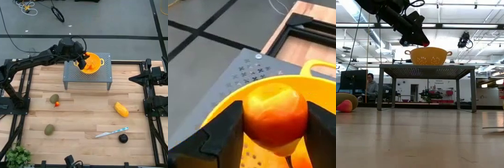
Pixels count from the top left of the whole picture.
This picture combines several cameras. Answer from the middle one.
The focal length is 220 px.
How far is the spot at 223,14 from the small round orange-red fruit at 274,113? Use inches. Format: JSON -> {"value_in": 86.4}
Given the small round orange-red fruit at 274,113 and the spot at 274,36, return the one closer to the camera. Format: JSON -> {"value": "small round orange-red fruit at 274,113"}
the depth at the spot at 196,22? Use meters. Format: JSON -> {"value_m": 2.075}
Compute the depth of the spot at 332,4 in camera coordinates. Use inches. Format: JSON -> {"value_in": 88.6}
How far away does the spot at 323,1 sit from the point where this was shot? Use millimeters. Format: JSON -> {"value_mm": 2293}
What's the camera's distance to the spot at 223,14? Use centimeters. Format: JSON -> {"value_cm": 215.3}
